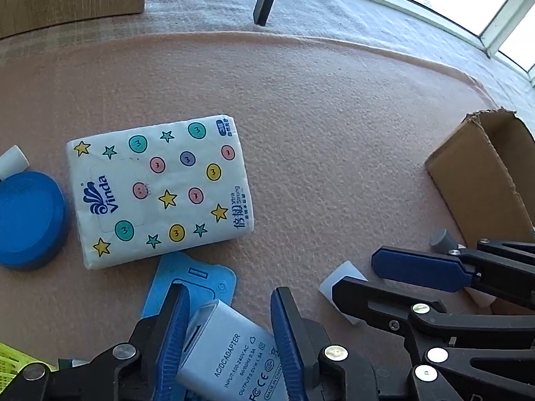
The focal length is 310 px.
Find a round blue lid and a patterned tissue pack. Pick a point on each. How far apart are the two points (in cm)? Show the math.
Round blue lid: pixel (21, 219), depth ≈ 12.0 cm
Patterned tissue pack: pixel (158, 189), depth ≈ 11.9 cm
Offset across the image ≈ 7.0 cm
Depth offset = 12.0 − 11.9 = 0.1 cm
Straight-line distance = √(offset across the image² + depth offset²) = √(7.0² + 0.1²) = 7.0 cm
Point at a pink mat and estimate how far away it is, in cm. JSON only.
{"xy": [328, 152], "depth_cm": 19.5}
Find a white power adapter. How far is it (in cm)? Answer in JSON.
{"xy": [236, 364], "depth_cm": 10.2}
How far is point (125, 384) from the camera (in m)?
0.068
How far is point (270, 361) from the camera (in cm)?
10.8
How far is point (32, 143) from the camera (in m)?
0.152
